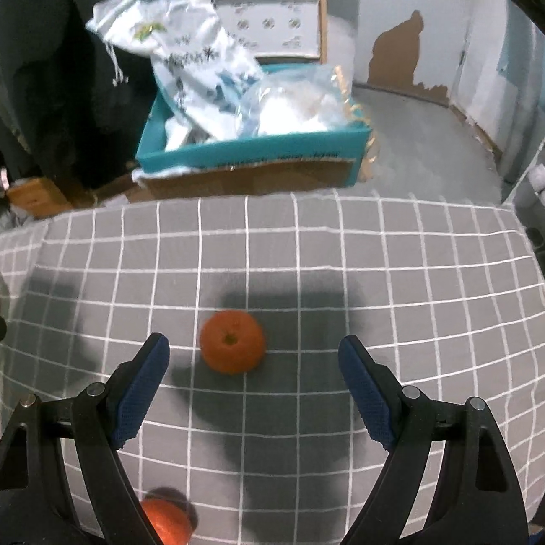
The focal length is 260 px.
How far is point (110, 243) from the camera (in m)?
0.23
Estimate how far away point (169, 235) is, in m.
0.22
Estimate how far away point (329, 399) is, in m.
0.17
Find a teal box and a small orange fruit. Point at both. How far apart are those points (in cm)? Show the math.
Teal box: at (348, 142), depth ~ 32.2 cm
Small orange fruit: at (232, 337), depth ~ 15.6 cm
Offset in the image plane ~ 27.1 cm
Depth offset = 32.2 - 15.6 = 16.6 cm
Total distance = sqrt(offset in the image plane**2 + depth offset**2) = sqrt(27.1**2 + 16.6**2) = 31.8 cm
